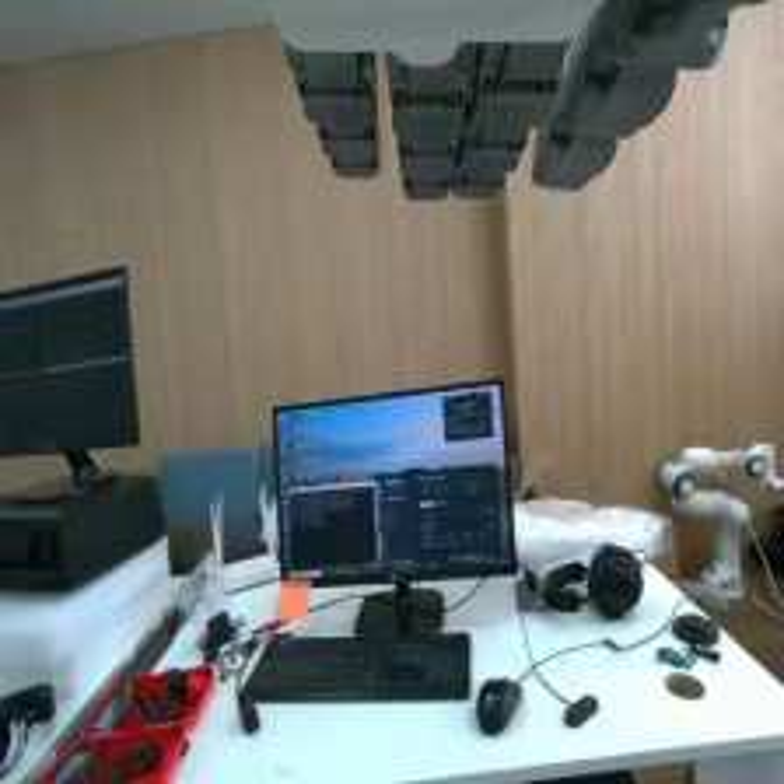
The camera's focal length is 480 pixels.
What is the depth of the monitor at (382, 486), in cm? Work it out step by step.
Physical span ≈ 52.2 cm
Edge pixels: (279, 495), (509, 477)
Span in pixels = sqrt((509 - 279)^2 + (495 - 477)^2) = 231 px
Depth = focal length * physical span / span in pixels = 480 * 52.2 / 231 = 108.5 cm
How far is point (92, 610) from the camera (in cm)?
104.4
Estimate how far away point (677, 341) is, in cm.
254.4
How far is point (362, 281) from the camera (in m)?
2.75
